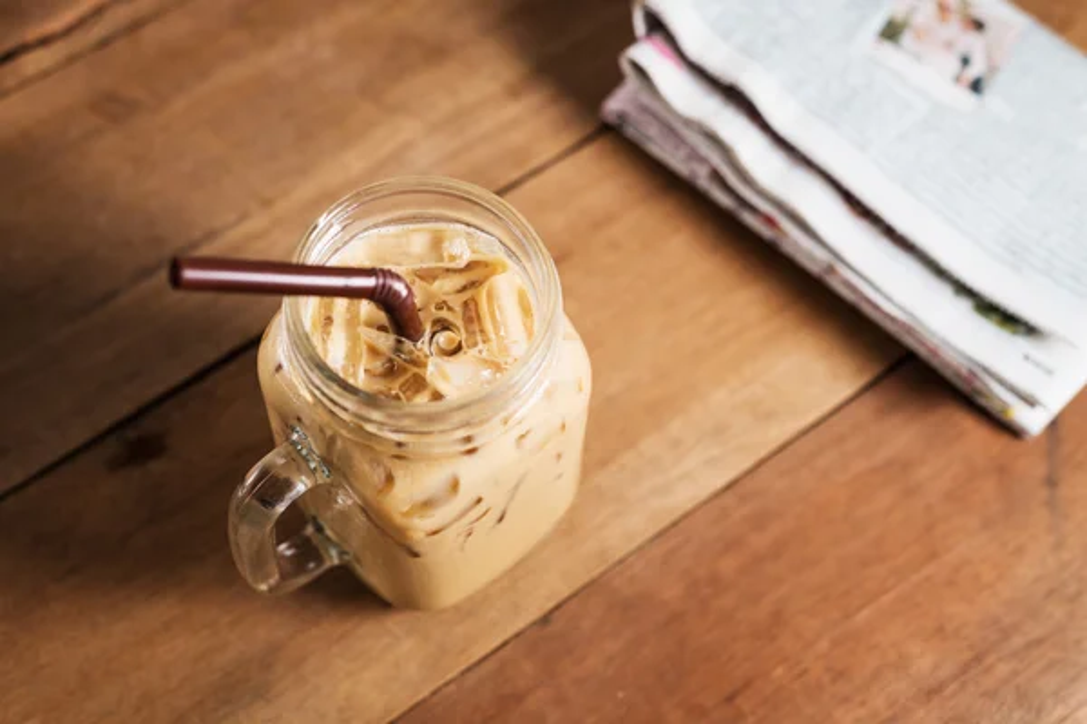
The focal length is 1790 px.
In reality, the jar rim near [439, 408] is 67 mm wide.
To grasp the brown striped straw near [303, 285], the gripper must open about 7 mm.
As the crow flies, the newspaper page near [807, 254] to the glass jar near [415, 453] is 186 mm.
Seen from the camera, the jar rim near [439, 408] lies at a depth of 432 mm.
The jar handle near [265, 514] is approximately 25 mm in width.
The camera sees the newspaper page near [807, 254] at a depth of 580 mm.
